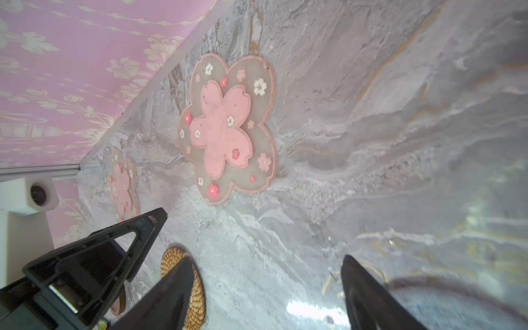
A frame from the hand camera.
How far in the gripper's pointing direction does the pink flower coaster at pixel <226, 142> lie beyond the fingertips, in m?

0.122m

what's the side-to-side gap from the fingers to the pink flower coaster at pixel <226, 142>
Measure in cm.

left: 4.2cm

